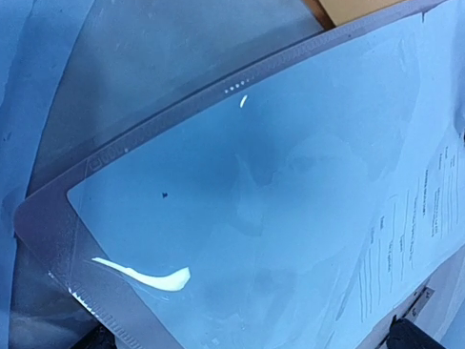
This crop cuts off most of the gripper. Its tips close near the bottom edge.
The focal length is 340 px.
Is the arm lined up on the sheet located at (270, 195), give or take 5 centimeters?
Yes.
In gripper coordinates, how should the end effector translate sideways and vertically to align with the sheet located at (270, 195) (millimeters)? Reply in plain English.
The in-plane displacement from the gripper axis to the sheet located at (270, 195) amounts to 7 millimeters to the right and 32 millimeters up.
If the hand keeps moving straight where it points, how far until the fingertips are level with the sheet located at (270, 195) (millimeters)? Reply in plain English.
Only counting the approach direction, the sheet located at (270, 195) is forward of the fingertip plane by 36 millimeters.
